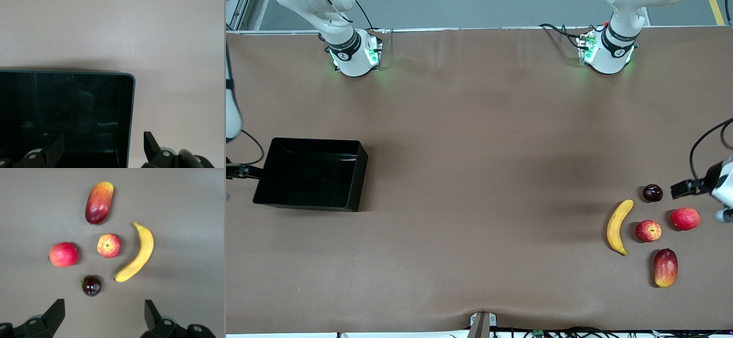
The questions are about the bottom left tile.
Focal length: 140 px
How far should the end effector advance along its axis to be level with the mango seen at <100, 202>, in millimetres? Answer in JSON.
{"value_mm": 211}

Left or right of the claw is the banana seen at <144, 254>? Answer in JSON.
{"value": "right"}

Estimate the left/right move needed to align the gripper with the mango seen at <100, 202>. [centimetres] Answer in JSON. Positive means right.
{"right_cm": -2.5}

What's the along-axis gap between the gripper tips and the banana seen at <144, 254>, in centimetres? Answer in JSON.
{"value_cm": 22.9}

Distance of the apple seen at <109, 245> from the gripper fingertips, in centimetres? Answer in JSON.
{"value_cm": 22.2}

